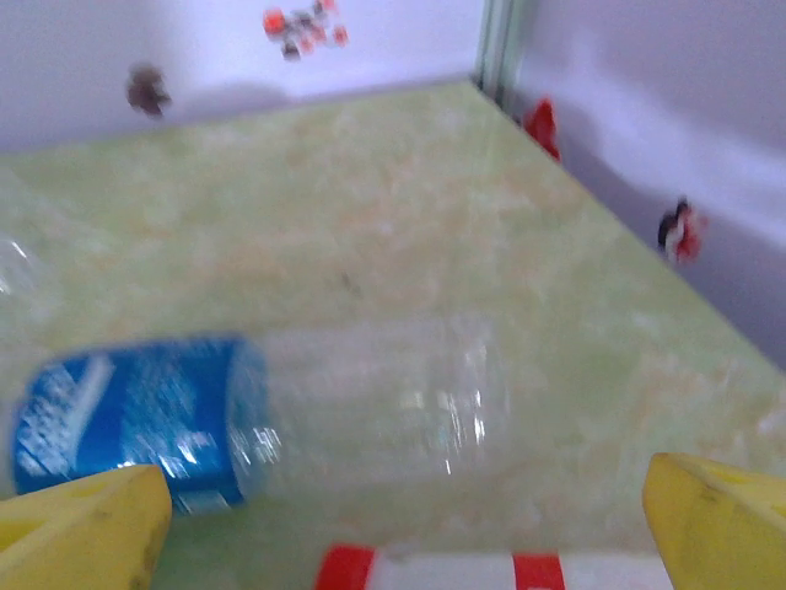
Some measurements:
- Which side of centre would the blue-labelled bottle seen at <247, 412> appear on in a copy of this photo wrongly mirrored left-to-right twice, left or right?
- Left.
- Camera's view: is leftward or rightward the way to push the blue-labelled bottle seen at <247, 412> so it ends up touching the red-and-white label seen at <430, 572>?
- Rightward.
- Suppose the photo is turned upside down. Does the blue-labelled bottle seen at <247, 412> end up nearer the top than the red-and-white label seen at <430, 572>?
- No.
